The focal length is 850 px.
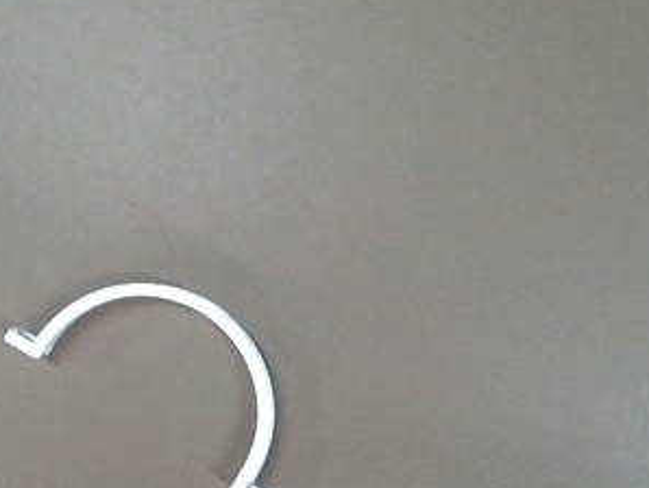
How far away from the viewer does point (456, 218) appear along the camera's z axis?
0.537 m

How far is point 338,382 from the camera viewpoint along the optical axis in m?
0.534

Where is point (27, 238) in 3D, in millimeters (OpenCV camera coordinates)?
(-195, -4, 541)

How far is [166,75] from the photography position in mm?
543

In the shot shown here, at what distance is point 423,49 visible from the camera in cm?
54.1

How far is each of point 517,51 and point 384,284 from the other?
161 millimetres

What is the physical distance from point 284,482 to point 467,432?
120mm

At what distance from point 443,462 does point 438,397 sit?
1.65 inches

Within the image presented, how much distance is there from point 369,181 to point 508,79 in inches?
4.05

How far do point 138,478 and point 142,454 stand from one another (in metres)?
0.016

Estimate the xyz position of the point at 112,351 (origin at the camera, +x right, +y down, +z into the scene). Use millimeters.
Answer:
(-139, 70, 537)

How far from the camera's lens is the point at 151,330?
0.537 m

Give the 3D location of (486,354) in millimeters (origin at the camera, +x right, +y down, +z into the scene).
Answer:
(100, 69, 534)

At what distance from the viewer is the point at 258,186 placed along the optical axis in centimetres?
54.0

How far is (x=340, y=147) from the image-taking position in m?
0.540

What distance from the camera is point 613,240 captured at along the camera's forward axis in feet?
1.757

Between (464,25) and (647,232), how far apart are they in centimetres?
16.7

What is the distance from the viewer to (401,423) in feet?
1.748
